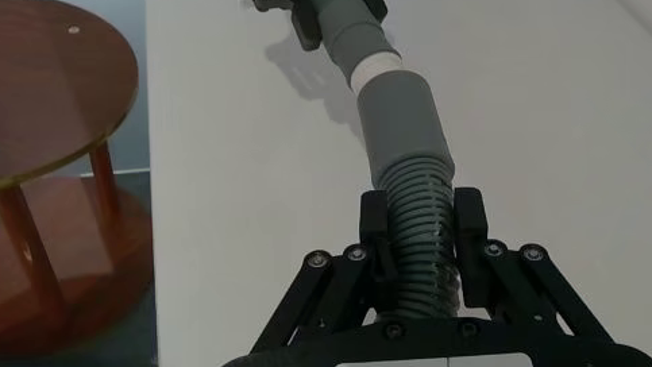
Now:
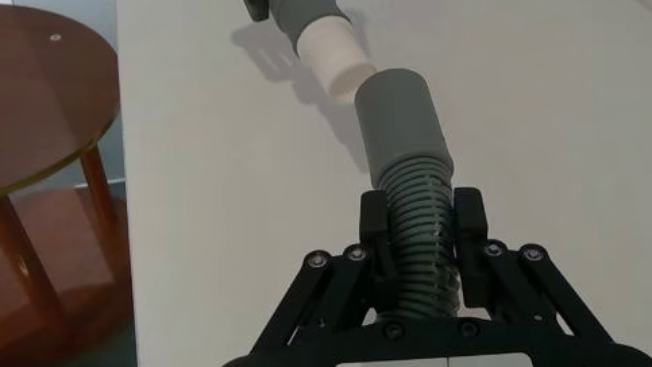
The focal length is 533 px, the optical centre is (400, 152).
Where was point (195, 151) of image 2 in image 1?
[217, 160]
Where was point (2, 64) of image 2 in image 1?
[20, 53]
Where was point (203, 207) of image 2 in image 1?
[223, 216]
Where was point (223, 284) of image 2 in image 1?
[241, 292]
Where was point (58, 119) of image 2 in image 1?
[73, 111]
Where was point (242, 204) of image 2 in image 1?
[261, 215]
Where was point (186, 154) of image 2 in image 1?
[209, 163]
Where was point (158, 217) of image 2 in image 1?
[180, 224]
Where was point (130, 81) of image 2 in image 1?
[156, 87]
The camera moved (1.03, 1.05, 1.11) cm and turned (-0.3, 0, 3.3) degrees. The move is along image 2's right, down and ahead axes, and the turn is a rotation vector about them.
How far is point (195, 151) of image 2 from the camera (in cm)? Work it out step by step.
In image 1: (217, 160)
Lens distortion: small
Without the rotation = (217, 160) rotated by (0.3, 0, -3.3) degrees = (218, 168)
Shift in x = 218 - 195 = 23 px
Pixels from centre = 218 - 400 = -182 px
Depth = (focal length * move right - pixels from centre * move ahead) / shift = (533 * 1.03 - (-182) * 1.11) / 23 = (548.99 - (-202.02)) / 23 = 751.01 / 23 = 32.7 cm
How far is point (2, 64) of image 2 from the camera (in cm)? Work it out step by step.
In image 1: (20, 53)
Lens distortion: too large to triangulate
Depth ≈ 69.6 cm
